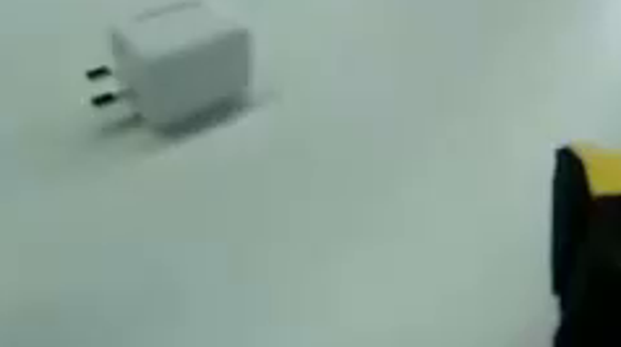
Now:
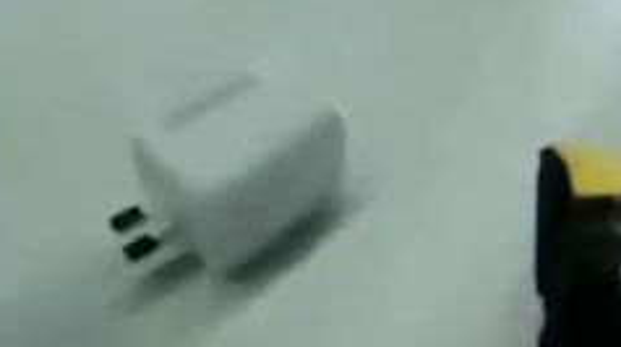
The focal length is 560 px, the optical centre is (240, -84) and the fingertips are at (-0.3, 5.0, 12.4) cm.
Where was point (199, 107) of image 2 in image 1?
[161, 16]
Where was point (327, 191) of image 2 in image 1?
[239, 90]
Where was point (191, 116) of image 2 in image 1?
[154, 20]
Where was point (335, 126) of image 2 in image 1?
[249, 40]
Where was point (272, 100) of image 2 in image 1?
[210, 17]
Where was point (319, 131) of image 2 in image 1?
[233, 42]
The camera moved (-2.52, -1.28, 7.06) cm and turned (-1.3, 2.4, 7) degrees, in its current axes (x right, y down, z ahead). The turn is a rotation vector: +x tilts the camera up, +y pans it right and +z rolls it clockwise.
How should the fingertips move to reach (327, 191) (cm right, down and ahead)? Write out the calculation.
Same point in image 1: (239, 90)
Lens distortion: too large to triangulate
Depth ≈ 13.8 cm
Right of the camera ≈ 2.4 cm
Down from the camera ≈ 7.5 cm
Offset = (right, down, depth) - fingertips = (2.4, 7.5, 13.8) - (-0.3, 5.0, 12.4) = (2.7, 2.5, 1.4) cm
Between the fingers? no
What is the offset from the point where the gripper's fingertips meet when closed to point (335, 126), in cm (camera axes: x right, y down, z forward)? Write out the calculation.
Same point in image 1: (249, 40)
Lens distortion: too large to triangulate
Depth ≈ 13.3 cm
Right of the camera ≈ 2.4 cm
Down from the camera ≈ 5.3 cm
Offset = (right, down, depth) - fingertips = (2.4, 5.3, 13.3) - (-0.3, 5.0, 12.4) = (2.7, 0.3, 0.9) cm
Between the fingers? maybe
